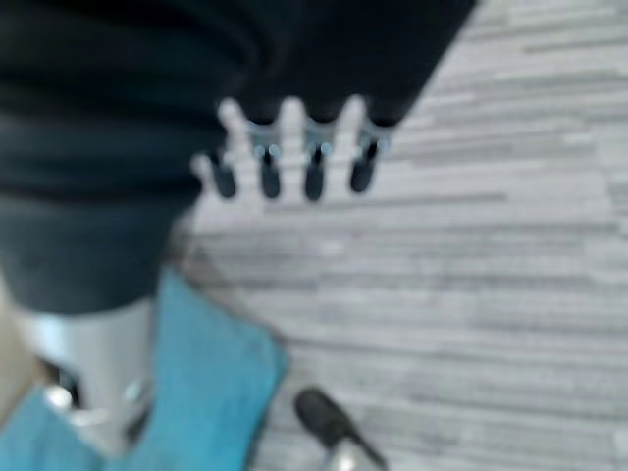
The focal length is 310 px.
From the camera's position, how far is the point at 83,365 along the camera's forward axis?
77mm

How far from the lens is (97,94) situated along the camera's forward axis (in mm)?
52

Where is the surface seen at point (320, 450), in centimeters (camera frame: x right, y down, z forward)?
(3.6, 34.5, 53.6)

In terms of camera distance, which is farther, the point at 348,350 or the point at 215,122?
the point at 348,350

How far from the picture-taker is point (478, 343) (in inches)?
20.67

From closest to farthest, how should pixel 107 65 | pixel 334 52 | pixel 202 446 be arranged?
pixel 107 65 < pixel 334 52 < pixel 202 446

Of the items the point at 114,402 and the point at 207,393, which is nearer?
the point at 114,402

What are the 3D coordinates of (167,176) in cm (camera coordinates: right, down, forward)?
(-2.9, -1.6, 6.7)

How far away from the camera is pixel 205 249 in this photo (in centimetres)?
74.3

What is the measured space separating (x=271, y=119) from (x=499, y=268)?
574mm

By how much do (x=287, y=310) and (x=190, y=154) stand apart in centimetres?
57.7

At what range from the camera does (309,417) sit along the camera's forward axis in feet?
1.71

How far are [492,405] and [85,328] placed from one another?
601 millimetres

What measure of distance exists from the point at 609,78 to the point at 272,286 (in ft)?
2.56

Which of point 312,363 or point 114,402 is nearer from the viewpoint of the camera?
point 114,402

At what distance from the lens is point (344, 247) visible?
63.4cm

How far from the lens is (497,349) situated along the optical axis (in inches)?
20.33

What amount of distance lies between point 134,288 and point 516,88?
2.640 ft

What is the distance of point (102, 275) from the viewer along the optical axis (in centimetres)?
6.9

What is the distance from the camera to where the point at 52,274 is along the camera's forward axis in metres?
0.06

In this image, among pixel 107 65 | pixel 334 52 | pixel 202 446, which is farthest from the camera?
pixel 202 446

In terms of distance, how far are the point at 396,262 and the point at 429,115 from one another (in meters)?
0.33

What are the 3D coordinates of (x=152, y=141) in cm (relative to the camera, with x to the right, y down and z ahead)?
(-2.9, -2.1, 6.1)
